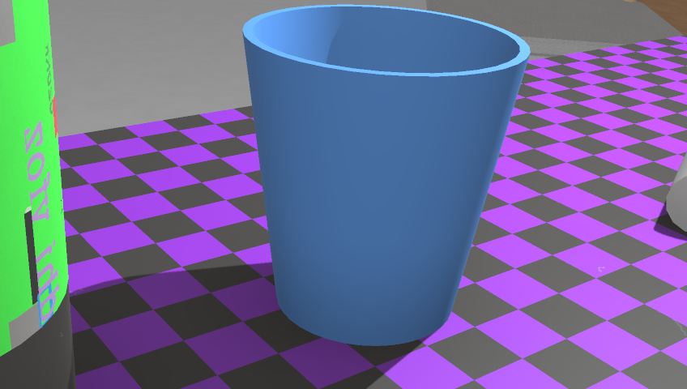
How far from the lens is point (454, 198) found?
252 millimetres

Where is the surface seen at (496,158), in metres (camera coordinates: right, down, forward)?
(0.046, -0.011, 0.262)

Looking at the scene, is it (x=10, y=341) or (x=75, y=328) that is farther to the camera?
(x=75, y=328)

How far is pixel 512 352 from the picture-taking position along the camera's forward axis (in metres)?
0.274

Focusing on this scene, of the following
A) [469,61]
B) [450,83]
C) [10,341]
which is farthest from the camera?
[469,61]

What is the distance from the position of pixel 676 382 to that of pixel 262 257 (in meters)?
0.147

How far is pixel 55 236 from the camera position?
0.203m

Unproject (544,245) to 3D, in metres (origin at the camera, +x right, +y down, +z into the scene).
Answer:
(0.080, 0.020, 0.346)

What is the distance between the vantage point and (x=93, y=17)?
129.04 inches

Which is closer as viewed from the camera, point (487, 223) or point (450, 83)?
point (450, 83)

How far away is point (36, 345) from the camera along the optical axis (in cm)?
20.0

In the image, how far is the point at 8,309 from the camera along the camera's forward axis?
188 millimetres

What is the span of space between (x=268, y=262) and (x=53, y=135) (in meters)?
0.132

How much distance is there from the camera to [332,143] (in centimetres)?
23.8

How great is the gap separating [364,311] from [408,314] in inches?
0.56

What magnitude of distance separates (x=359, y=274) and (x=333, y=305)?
0.016 m

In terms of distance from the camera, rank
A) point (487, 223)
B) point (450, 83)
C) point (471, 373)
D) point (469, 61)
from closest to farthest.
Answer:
point (450, 83) → point (471, 373) → point (469, 61) → point (487, 223)

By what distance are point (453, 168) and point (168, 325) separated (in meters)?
0.104

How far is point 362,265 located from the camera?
0.842 feet

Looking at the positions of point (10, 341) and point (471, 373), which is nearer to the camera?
point (10, 341)

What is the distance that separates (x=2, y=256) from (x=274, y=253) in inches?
4.30

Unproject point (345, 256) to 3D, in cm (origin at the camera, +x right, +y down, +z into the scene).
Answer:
(0.1, 1.8, 25.6)

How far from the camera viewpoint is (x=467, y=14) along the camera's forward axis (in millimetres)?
1538
